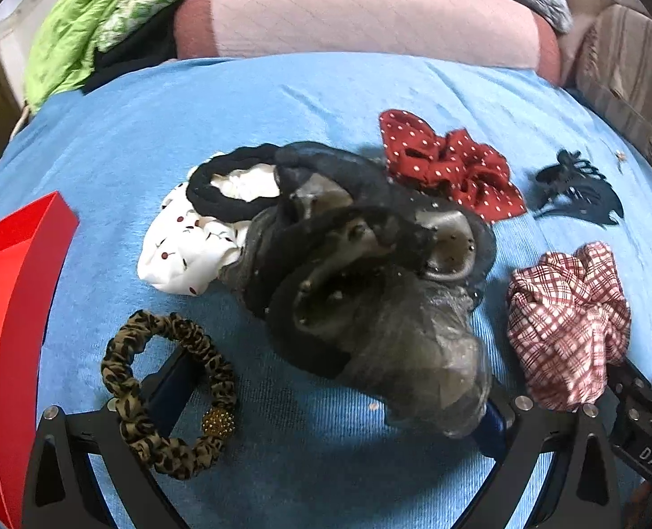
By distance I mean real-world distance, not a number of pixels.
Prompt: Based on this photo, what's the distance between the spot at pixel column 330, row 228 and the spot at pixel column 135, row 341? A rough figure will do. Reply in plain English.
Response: ~8 cm

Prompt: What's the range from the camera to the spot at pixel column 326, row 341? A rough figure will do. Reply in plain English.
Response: Roughly 6 cm.

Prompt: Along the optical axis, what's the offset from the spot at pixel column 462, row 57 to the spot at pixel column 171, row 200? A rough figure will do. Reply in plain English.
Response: Roughly -23 cm.

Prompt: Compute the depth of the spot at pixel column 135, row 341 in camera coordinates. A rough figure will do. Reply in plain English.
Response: Looks like 8 cm.

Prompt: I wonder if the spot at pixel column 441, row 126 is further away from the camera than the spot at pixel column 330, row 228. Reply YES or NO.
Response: YES

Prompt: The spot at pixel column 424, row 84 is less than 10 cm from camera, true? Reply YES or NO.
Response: NO

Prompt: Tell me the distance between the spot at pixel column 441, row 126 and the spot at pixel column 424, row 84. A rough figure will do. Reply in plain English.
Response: Looks like 10 cm.

